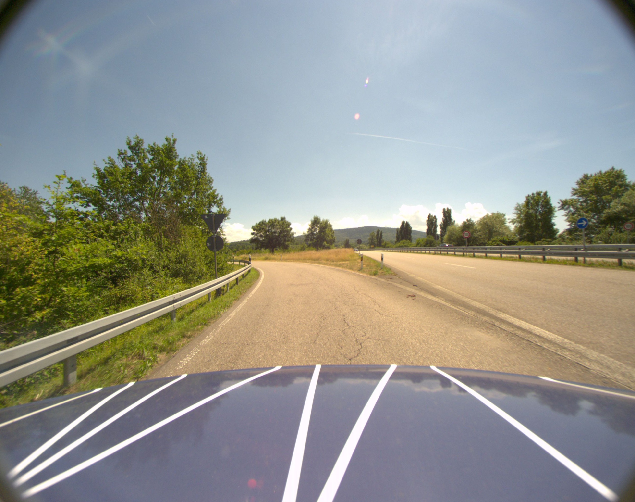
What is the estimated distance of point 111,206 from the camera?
14.3 m

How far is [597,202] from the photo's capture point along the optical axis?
3029 cm

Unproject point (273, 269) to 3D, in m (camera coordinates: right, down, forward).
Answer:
(-4.05, 1.45, 20.04)

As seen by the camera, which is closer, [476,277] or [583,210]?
[476,277]

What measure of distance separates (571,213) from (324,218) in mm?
40030

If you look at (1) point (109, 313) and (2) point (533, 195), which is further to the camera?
(2) point (533, 195)

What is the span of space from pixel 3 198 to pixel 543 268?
19.9 metres

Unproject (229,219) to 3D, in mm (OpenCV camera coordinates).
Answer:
(-7211, -2752, 17998)

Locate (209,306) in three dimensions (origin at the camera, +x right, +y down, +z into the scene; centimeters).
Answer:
(-317, 154, 647)

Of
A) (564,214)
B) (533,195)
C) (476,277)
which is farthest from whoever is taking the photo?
(533,195)

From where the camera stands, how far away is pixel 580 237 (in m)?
30.8

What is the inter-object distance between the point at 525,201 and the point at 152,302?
5989 centimetres

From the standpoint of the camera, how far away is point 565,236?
3712 cm

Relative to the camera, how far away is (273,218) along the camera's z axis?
2196 inches

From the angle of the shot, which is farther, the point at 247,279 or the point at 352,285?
the point at 247,279

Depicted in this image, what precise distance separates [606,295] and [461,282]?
11.4 ft

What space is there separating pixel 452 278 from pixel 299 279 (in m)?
7.46

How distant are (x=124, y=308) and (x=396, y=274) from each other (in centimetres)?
1173

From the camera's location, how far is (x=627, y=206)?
26387 millimetres

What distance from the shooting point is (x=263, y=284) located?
37.9 ft

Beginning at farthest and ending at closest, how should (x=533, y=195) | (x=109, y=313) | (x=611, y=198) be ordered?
(x=533, y=195) > (x=611, y=198) > (x=109, y=313)

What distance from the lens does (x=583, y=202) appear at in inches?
1321

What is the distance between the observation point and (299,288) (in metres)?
9.53
